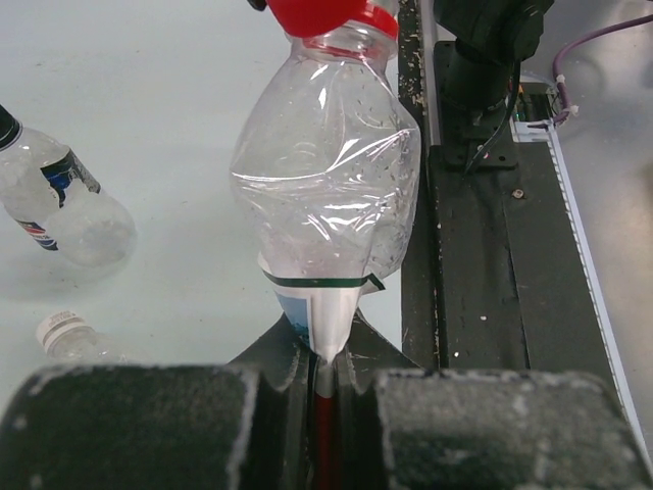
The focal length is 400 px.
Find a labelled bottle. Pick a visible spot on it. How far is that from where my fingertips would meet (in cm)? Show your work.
Where the fingertips would meet: pixel (325, 295), depth ≈ 14.9 cm
Labelled bottle: pixel (51, 194), depth ≈ 26.8 cm
Ahead = object depth − fingertip depth = 26.8 − 14.9 = 11.9 cm
Right of the fingertips ≈ -18.8 cm
Down from the fingertips ≈ -5.4 cm
Distance = √(ahead² + right² + down²) = √(11.9² + (-18.8)² + (-5.4)²) = 22.9 cm
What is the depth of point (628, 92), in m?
0.44
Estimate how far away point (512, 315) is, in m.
0.31
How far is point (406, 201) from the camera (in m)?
0.10
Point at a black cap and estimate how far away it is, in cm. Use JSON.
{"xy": [10, 127], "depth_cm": 24.3}
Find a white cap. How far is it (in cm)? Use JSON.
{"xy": [57, 324], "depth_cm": 28.3}
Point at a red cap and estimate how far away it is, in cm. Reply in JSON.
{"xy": [302, 17], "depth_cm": 10.1}
